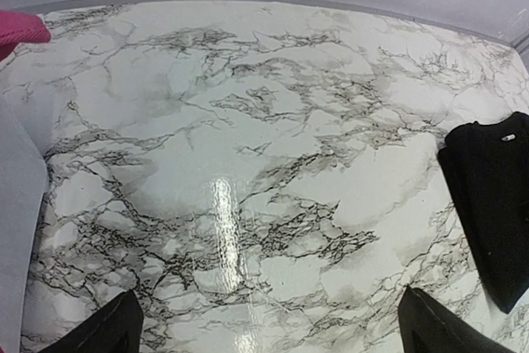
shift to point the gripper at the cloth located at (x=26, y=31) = 0.119m to the left, then 0.092m up.
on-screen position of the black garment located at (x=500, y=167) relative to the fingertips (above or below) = Above.
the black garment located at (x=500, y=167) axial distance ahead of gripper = 0.263m.
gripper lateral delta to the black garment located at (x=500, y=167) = 0.335m to the right.
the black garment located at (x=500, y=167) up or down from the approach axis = Down.
